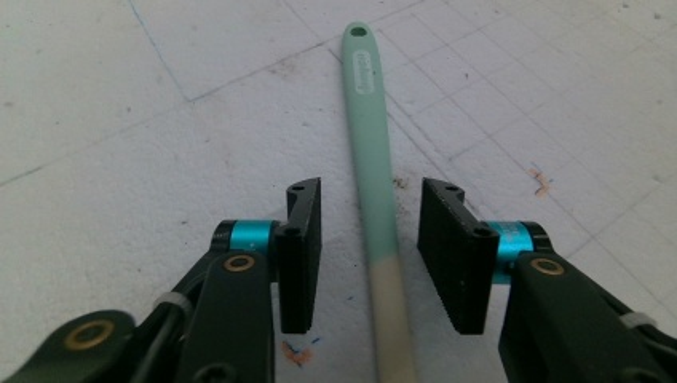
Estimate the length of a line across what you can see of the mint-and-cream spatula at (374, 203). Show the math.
Real size ≈ 1.2 cm
Endpoints: (360, 205), (394, 201)
Apparent size = √((394 - 360)² + (205 - 201)²) = 34 px
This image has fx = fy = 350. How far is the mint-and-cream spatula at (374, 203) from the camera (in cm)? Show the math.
Depth = focal length · real size / apparent size = 350 · 1.2 / 34 = 12.4 cm
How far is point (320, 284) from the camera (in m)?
0.10
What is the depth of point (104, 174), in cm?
12.4
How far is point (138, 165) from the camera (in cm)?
12.6
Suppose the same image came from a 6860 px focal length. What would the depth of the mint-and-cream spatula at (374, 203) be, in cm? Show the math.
Depth = focal length · real size / apparent size = 6860 · 1.2 / 34 = 242.1 cm
